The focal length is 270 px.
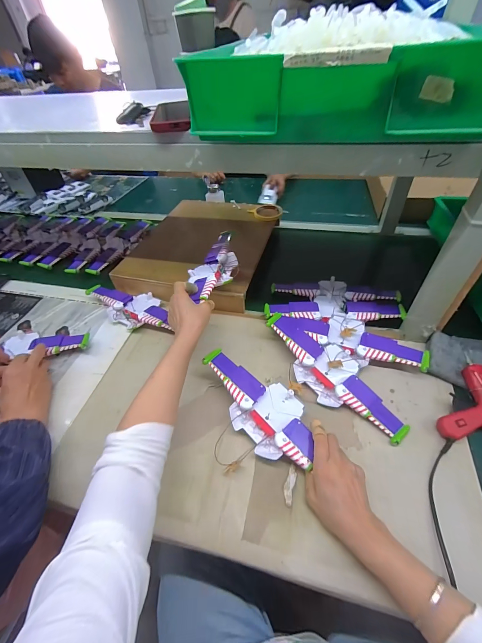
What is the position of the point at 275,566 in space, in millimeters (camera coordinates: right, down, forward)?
(44, 308, 343)

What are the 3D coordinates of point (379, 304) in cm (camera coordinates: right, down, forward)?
(30.6, -3.9, 60.4)

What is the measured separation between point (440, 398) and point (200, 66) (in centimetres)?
59.8

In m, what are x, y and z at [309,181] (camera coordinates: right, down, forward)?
(0.277, -0.560, 1.096)

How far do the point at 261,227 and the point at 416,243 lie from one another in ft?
1.60

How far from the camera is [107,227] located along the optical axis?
0.96 metres

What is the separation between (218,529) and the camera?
37.1cm

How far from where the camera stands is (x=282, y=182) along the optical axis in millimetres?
1026

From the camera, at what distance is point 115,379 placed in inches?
21.65

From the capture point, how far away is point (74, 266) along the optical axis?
0.80 metres

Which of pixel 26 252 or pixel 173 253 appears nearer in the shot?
pixel 173 253

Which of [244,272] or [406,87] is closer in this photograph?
[406,87]

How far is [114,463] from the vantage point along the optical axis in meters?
0.30

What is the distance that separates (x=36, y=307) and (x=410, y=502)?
0.87m

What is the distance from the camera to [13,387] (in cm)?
46.6

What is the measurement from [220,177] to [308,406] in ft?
3.52

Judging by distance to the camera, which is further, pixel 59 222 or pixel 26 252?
pixel 59 222

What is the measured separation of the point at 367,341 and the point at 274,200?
2.288 feet

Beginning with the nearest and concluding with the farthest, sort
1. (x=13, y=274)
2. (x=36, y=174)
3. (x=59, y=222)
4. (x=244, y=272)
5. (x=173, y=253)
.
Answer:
(x=244, y=272) → (x=173, y=253) → (x=13, y=274) → (x=59, y=222) → (x=36, y=174)

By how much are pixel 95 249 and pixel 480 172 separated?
905 millimetres

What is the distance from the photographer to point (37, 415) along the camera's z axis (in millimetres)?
468

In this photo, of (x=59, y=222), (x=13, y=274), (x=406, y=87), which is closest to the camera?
(x=406, y=87)

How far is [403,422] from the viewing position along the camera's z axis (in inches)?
17.64
